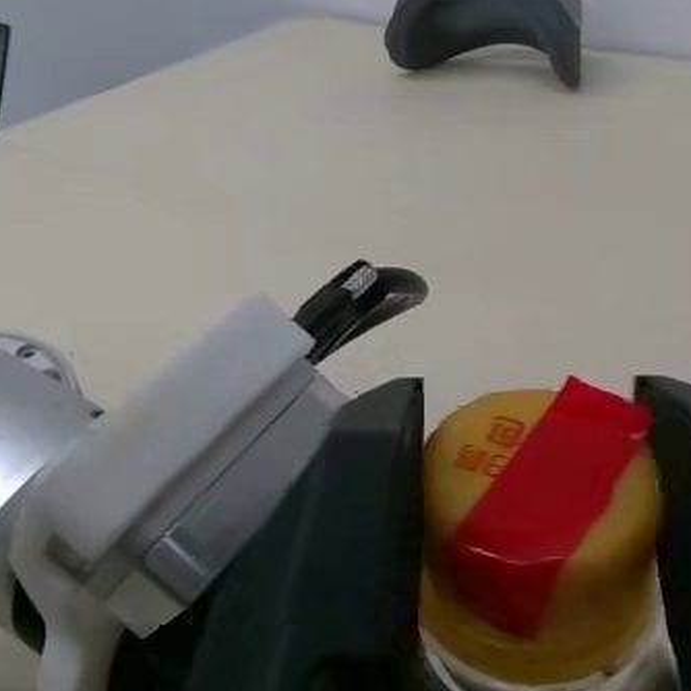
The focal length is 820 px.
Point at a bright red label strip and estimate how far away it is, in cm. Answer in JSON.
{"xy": [520, 534], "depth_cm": 8.0}
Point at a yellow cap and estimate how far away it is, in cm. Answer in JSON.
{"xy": [603, 601], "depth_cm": 8.1}
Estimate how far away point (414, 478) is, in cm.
8.0
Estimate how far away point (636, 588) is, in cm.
8.3
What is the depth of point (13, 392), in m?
0.189
